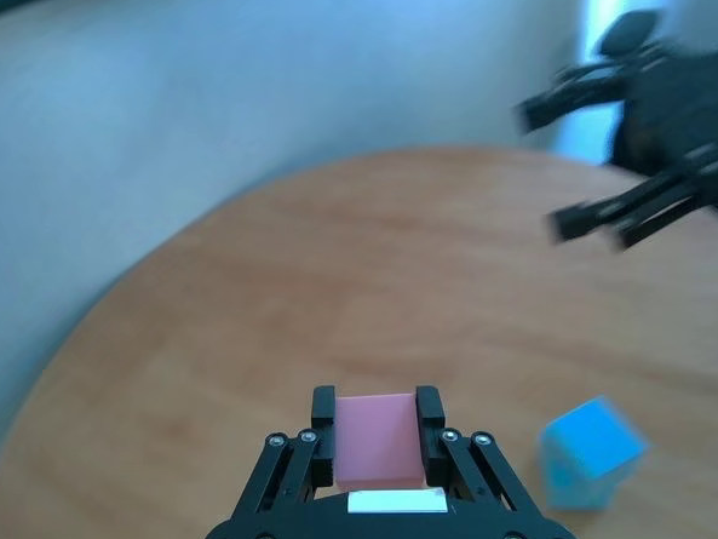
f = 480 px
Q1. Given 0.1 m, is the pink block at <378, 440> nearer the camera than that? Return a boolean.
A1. false

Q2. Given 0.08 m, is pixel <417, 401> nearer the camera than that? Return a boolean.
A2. false

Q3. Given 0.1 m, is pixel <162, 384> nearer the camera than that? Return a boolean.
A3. false

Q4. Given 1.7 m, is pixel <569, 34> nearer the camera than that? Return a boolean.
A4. true

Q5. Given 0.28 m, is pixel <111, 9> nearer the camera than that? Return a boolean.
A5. false

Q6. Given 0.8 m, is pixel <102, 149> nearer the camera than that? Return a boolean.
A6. true

